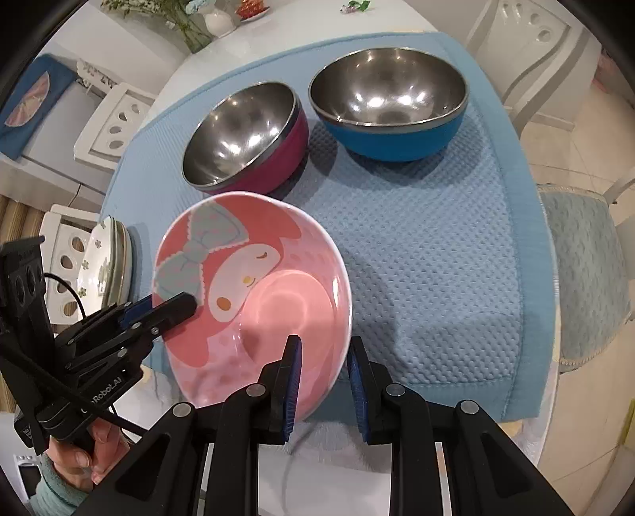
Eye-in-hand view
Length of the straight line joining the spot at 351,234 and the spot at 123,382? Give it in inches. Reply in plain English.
~6.9 inches
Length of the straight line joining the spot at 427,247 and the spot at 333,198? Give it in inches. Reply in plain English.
~3.2 inches
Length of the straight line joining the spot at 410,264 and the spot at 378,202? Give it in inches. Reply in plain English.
~2.1 inches
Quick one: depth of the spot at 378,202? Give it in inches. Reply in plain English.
Roughly 6.7 inches from the viewpoint.
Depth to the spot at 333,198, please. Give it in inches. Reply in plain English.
Close to 7.2 inches.
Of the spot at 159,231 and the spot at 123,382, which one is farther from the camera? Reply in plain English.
That would be the spot at 159,231.
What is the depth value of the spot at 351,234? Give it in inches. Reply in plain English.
The depth is 6.8 inches.
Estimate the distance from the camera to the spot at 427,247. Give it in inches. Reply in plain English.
It's roughly 6.0 inches from the lens.
